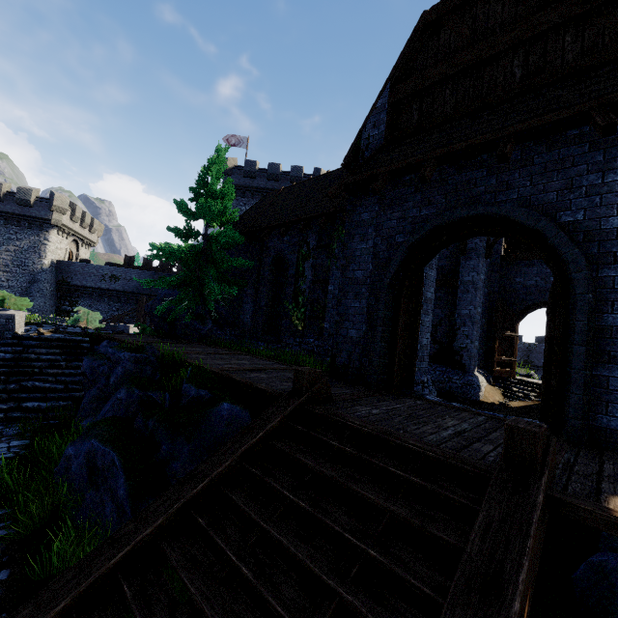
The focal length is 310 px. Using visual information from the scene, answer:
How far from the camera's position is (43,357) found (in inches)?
384

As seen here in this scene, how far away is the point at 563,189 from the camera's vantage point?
5.12m

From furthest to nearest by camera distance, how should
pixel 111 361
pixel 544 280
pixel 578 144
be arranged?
pixel 544 280
pixel 111 361
pixel 578 144

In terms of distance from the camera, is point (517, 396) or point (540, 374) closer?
point (517, 396)

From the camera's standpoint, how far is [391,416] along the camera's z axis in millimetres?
4848

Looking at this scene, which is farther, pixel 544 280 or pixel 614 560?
pixel 544 280

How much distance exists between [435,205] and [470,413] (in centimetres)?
427

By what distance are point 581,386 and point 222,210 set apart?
13311mm

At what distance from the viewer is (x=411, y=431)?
13.8 feet

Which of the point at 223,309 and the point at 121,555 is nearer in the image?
the point at 121,555

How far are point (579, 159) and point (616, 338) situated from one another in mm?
2902

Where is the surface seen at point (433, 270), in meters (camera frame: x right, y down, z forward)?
(4.04, -1.24, 10.07)

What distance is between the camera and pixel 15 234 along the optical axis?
105 feet

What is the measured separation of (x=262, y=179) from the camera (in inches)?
1334

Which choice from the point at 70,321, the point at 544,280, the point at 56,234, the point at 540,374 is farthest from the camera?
the point at 540,374

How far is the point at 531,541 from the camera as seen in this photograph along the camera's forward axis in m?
2.31

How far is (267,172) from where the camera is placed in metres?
33.4

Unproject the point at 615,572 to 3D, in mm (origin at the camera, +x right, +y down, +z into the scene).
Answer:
(2626, 2254, 2646)

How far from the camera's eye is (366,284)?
24.8ft

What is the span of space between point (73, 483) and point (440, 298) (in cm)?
1447

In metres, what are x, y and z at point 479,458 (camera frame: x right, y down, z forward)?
(1.93, 1.69, 3.49)

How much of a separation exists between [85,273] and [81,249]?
765cm

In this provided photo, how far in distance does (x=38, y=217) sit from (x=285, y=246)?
32.7 m
